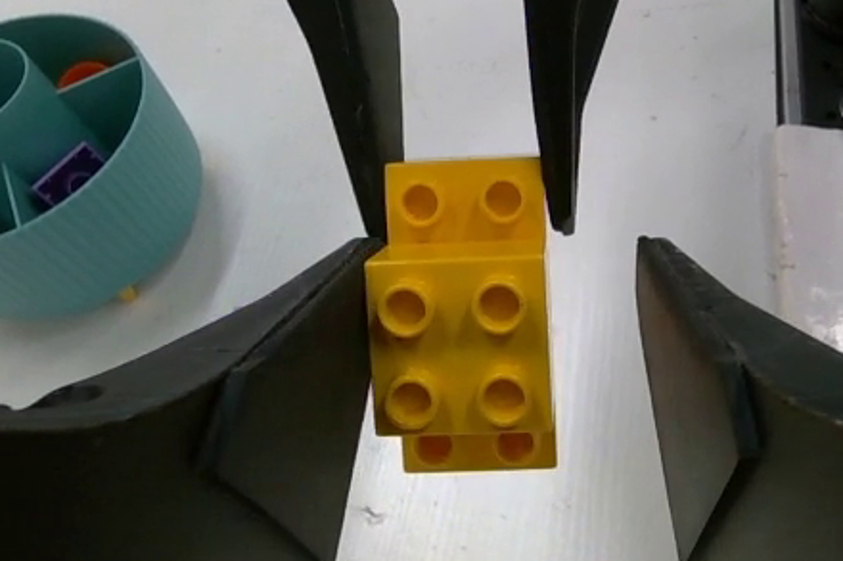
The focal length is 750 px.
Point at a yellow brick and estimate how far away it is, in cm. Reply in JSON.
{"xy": [510, 448], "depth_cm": 14.0}
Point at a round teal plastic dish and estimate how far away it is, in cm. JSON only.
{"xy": [58, 194], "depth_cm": 35.7}
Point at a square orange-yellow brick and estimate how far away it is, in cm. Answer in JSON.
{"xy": [458, 318], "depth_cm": 12.8}
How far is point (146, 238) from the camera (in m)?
0.383
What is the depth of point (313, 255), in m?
0.418
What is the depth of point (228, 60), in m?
0.510
